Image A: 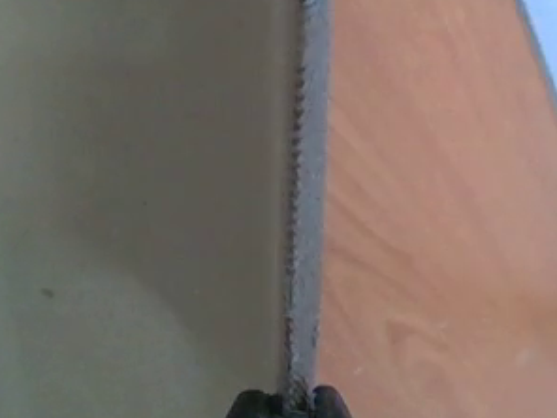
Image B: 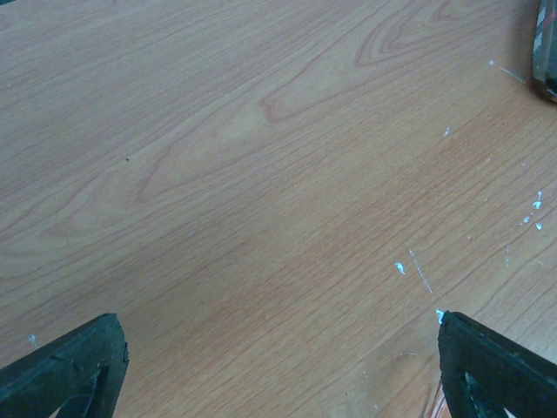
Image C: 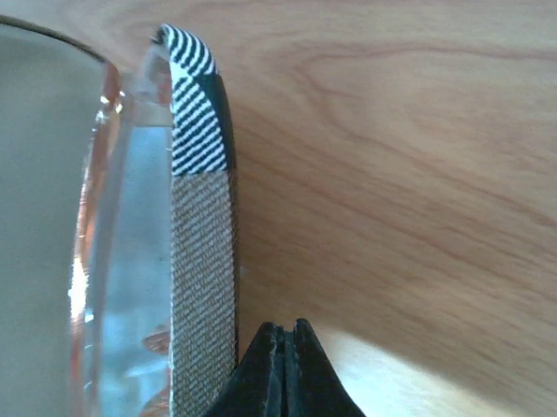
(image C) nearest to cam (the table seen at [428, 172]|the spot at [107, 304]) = The table seen at [428, 172]
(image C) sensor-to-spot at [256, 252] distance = 11.1 centimetres
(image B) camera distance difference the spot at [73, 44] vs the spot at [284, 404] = 7.8 centimetres
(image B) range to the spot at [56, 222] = 20.7 centimetres
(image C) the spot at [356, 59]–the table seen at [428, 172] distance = 3.4 centimetres
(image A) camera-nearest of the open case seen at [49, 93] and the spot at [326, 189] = The open case seen at [49, 93]
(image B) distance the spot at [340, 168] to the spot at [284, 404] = 14.9 centimetres
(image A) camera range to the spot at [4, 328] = 14.7 centimetres
